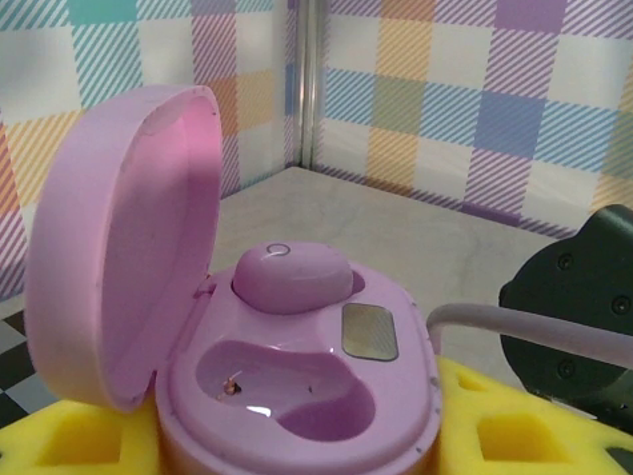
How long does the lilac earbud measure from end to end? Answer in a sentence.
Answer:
It measures roughly 21 mm.
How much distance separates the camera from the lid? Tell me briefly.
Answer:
Approximately 71 mm.
